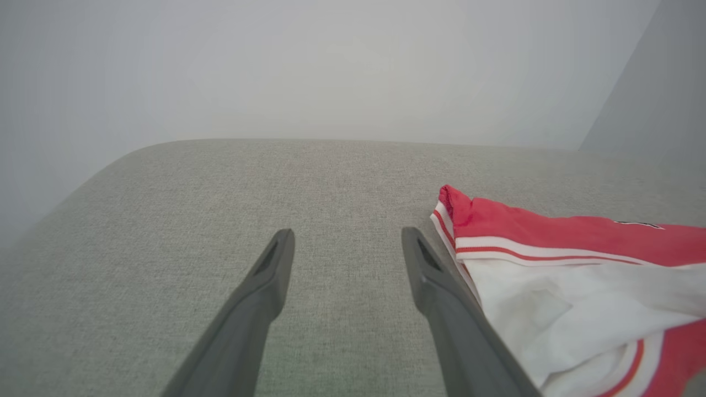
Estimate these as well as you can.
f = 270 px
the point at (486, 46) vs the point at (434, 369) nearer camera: the point at (434, 369)
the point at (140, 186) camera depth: 30 centimetres
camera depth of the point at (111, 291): 19 centimetres
